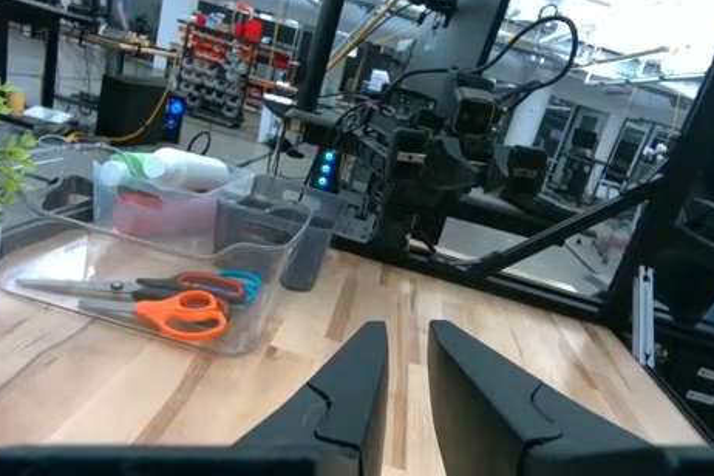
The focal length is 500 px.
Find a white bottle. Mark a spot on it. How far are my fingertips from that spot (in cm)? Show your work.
Where the fingertips would meet: pixel (410, 340), depth ≈ 11.0 cm
White bottle: pixel (176, 169), depth ≈ 58.3 cm
Forward = object depth − fingertip depth = 58.3 − 11.0 = 47.3 cm
Right of the fingertips ≈ -22.9 cm
Down from the fingertips ≈ -11.7 cm
Total distance = √(forward² + right² + down²) = √(47.3² + (-22.9)² + (-11.7)²) = 53.8 cm
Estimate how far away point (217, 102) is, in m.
4.308
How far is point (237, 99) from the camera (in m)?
4.285
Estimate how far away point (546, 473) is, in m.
0.054
